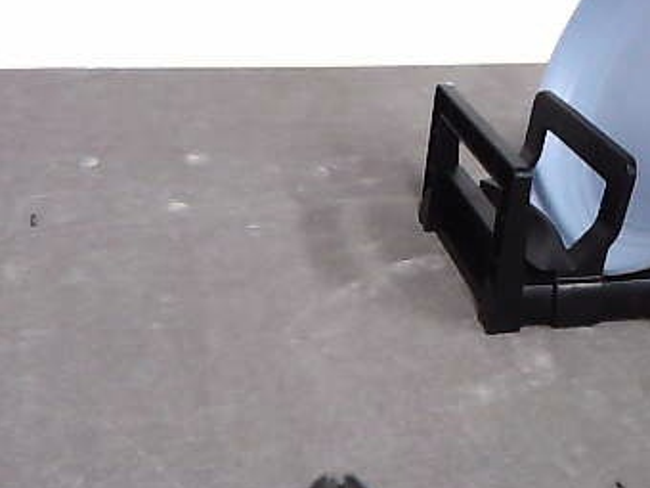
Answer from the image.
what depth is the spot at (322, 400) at around 33.9 centimeters
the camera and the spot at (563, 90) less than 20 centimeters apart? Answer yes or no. no
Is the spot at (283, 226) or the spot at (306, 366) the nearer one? the spot at (306, 366)
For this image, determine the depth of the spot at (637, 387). around 35.8 centimeters
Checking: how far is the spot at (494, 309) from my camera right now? around 38.5 centimeters
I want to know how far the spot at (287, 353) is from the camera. around 36.7 centimeters
